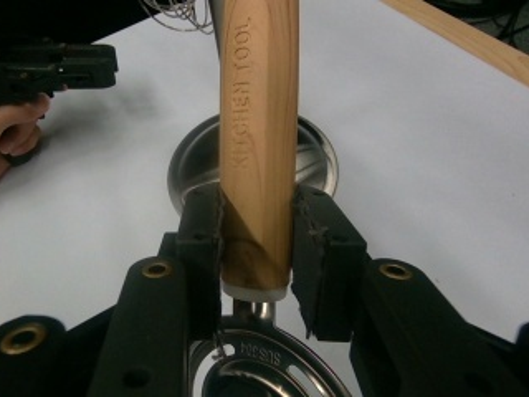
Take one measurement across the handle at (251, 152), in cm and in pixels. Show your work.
Physical span: about 2.2 cm
Edges: (219, 152), (296, 152)
Span in pixels = 296 - 219 = 77 px
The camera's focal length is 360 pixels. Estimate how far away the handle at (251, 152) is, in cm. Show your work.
Depth = focal length * physical span / span in pixels = 360 * 2.2 / 77 = 10.3 cm
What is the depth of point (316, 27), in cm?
41.4
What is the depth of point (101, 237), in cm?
30.6
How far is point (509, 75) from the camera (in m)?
0.356
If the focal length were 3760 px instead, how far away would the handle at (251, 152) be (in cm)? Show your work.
Depth = focal length * physical span / span in pixels = 3760 * 2.2 / 77 = 107.4 cm
